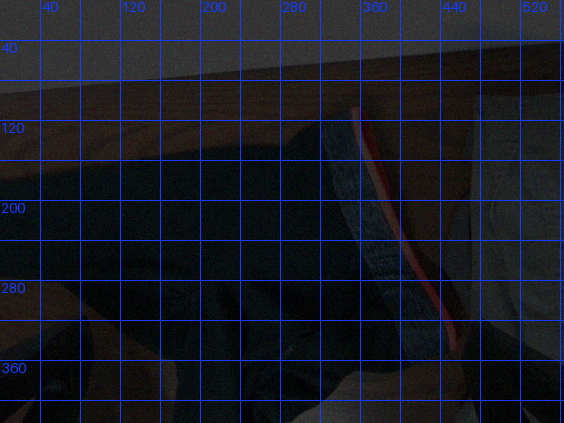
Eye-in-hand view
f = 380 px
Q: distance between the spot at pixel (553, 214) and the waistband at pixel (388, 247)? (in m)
0.134
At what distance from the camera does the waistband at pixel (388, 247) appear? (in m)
0.355
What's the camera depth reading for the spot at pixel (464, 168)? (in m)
0.376
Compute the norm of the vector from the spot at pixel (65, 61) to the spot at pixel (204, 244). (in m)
0.293
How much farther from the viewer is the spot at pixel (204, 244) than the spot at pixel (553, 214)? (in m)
0.125
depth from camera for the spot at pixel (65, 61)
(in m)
0.471
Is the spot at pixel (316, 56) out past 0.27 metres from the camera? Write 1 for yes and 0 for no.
1
